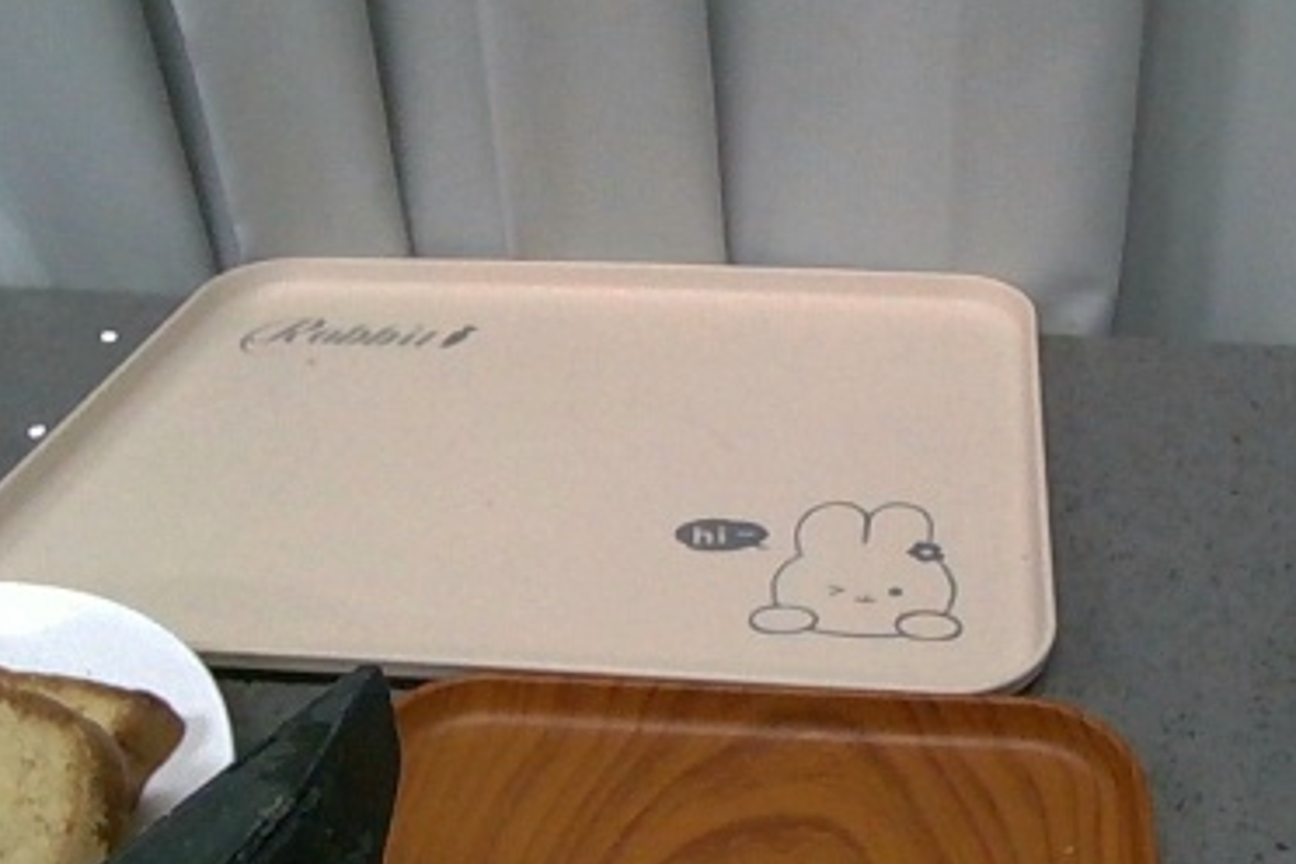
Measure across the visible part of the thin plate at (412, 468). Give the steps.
Real span ≈ 38.4 cm
Opposite edges: (33, 454), (1043, 486)
Span in pixels = √((1043 - 33)² + (486 - 454)²) = 1011 px
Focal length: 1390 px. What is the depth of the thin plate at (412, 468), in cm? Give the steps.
Distance = focal length · real span / span in pixels = 1390 · 38.4 / 1011 = 52.8 cm
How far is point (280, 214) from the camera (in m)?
0.636
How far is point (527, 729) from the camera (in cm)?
41.2
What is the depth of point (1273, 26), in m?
0.563
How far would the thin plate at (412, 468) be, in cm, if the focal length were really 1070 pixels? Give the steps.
Distance = focal length · real span / span in pixels = 1070 · 38.4 / 1011 = 40.6 cm
